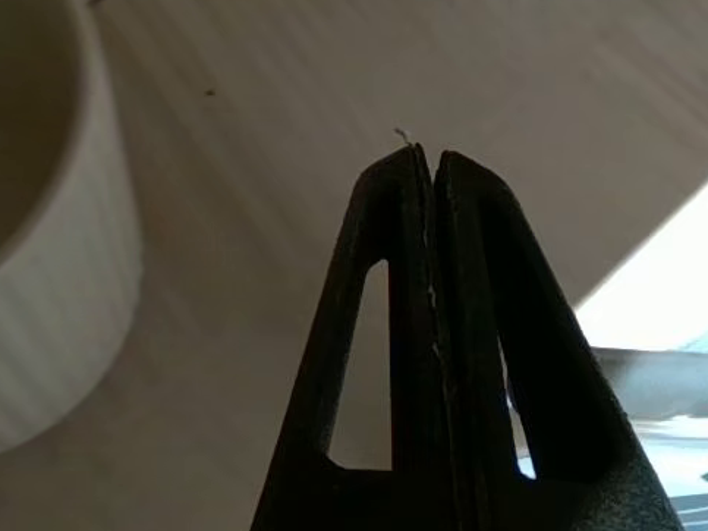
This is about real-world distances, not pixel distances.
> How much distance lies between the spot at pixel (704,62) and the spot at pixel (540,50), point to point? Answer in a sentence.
The straight-line distance between the spot at pixel (704,62) and the spot at pixel (540,50) is 4.9 cm.
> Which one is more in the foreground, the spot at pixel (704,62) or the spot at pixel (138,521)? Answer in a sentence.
In the comparison between the spot at pixel (704,62) and the spot at pixel (138,521), the closer to the camera is the spot at pixel (138,521).
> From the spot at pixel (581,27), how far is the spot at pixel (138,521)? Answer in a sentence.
Measured in 3D, the distance from the spot at pixel (581,27) to the spot at pixel (138,521) is 18.0 cm.
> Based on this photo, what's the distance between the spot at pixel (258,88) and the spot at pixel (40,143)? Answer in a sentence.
In the real scene, the spot at pixel (258,88) and the spot at pixel (40,143) are separated by 5.9 cm, point to point.
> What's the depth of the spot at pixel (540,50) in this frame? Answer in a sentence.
Looking through the camera, the spot at pixel (540,50) is about 27.0 cm away.
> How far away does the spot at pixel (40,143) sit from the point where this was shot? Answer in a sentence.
The spot at pixel (40,143) is at a depth of 23.1 cm.
